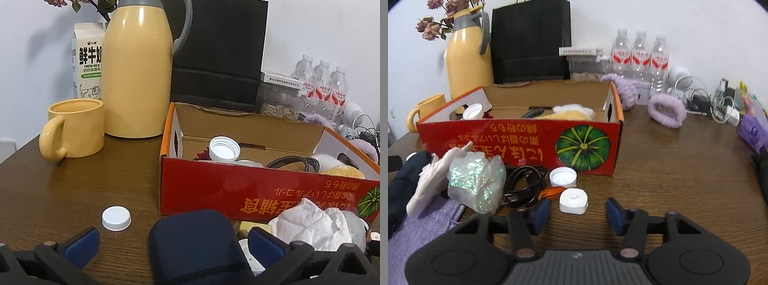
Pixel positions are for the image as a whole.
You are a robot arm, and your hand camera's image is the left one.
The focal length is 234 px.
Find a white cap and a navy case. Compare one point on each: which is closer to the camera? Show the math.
White cap: pixel (116, 218), depth ≈ 22.3 cm
Navy case: pixel (197, 250), depth ≈ 16.7 cm
Depths: 16.7 < 22.3
Closer to the camera: navy case
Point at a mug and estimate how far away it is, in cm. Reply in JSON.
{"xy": [76, 133], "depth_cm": 32.6}
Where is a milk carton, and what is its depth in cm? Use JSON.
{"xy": [86, 63], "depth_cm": 44.4}
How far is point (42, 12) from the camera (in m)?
0.519
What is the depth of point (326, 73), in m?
0.524
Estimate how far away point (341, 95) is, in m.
0.531
